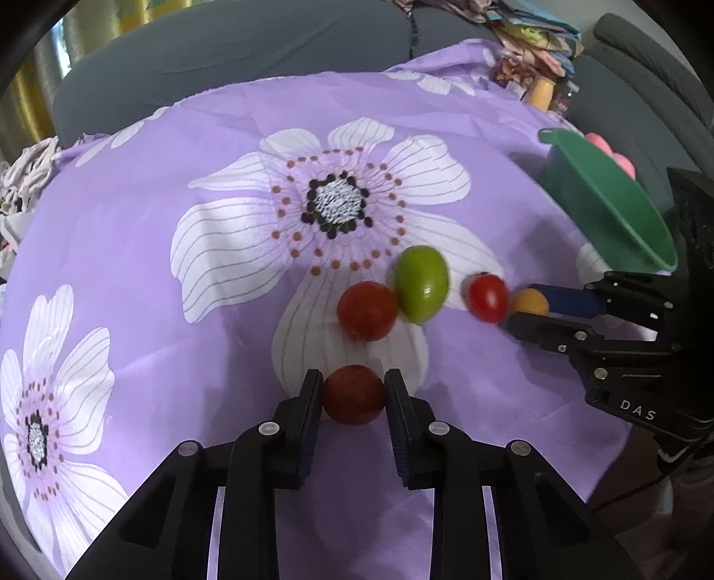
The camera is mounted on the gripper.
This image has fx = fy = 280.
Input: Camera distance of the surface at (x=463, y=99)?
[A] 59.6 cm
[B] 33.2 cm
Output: B
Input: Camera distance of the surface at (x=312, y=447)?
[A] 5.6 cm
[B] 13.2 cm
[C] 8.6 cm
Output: C
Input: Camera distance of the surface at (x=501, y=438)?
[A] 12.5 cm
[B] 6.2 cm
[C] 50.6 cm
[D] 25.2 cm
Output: A
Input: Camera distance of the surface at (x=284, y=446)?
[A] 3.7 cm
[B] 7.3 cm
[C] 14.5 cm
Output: B
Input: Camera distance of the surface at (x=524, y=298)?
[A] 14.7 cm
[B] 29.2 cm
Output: A
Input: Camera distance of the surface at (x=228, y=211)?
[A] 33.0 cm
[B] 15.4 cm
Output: B
